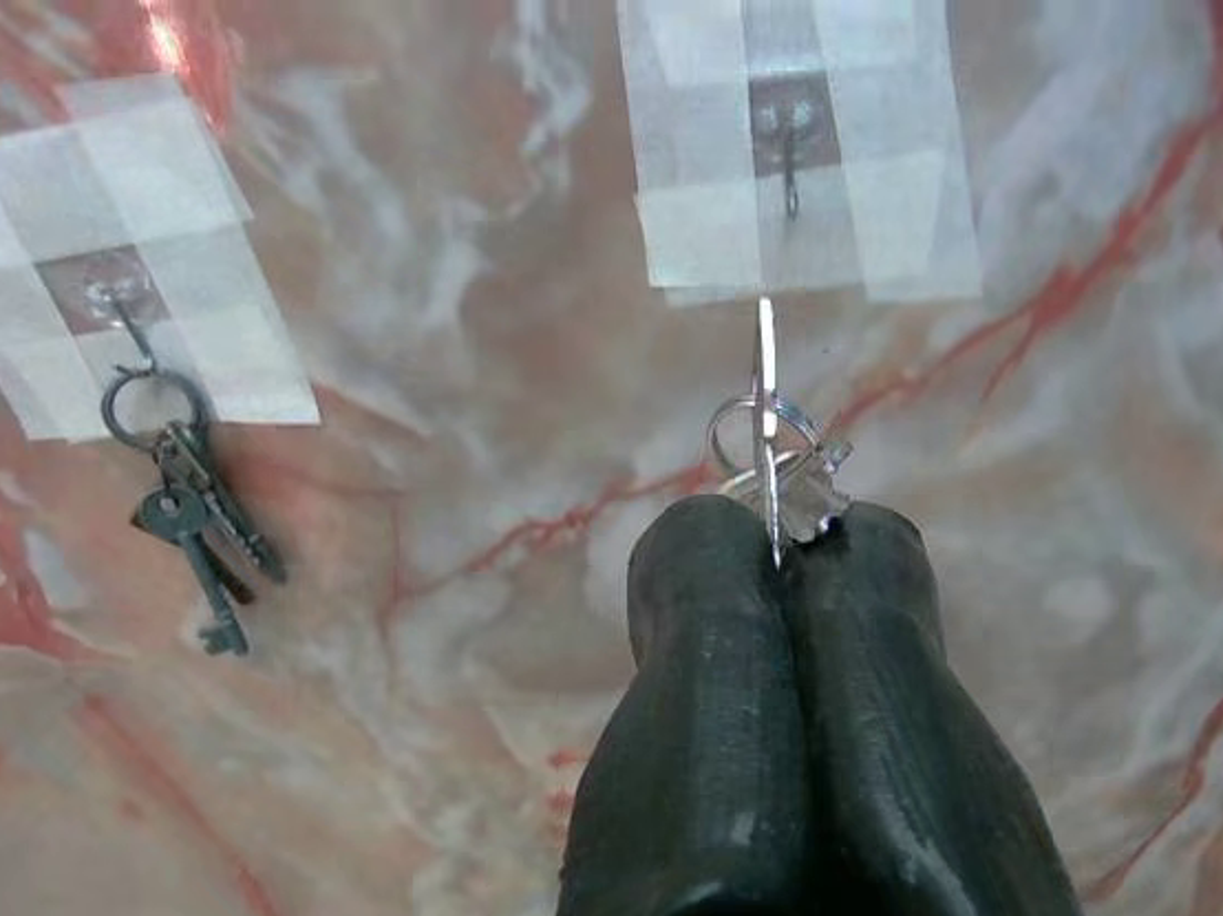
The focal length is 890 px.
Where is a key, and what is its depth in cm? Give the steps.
Pixel: (173, 513)
Edges: (158, 488), (245, 652)
Apparent size = √((245 - 158)² + (652 - 488)²) = 186 px
Real size ≈ 6.5 cm
Depth = focal length · real size / apparent size = 890 · 6.5 / 186 = 31.1 cm
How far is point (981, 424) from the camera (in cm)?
28.4
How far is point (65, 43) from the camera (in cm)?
23.9
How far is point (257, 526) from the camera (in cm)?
30.8
